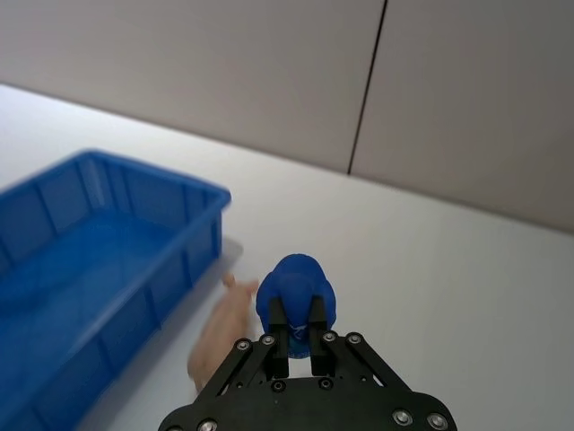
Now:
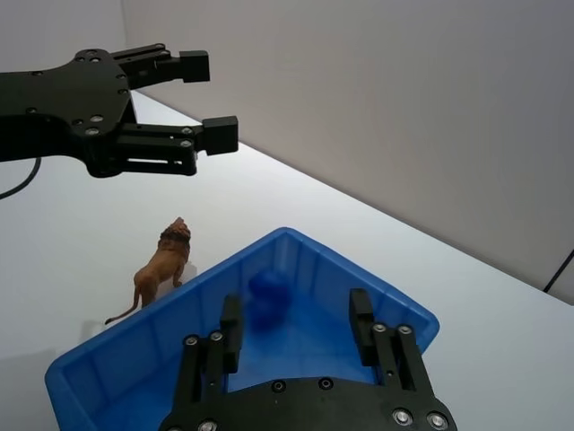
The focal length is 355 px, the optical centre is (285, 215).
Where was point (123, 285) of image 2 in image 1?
out of view
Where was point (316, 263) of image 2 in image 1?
[124, 177]
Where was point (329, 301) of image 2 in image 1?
[148, 211]
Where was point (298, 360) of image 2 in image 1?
[120, 265]
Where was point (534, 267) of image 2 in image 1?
[333, 155]
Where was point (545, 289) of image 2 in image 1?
[349, 170]
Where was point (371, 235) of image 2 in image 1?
[198, 159]
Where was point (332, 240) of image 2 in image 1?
hidden
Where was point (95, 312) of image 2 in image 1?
out of view
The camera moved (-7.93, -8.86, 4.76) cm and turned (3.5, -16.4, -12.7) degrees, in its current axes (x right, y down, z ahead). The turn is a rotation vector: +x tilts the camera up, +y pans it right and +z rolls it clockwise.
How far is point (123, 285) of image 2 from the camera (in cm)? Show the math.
Same point in image 1: out of view, so can't triangulate
Depth ≈ 39.1 cm
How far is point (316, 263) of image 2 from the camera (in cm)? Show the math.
Same point in image 1: (124, 177)
Lens distortion: small
With the camera's turn undone = (124, 177) rotated by (-3.5, 16.4, 12.7) degrees = (244, 180)
Disparity in y = 180 - 263 = -83 px
Pixels from centre = 180 - 215 = -35 px
Depth = (focal length × move down - pixels from centre × move ahead) / disparity = (355 × (-8.86) - (-35) × 4.76) / (-83) = (-3145.3 - (-166.6)) / (-83) = -2978.7 / (-83) = 35.9 cm
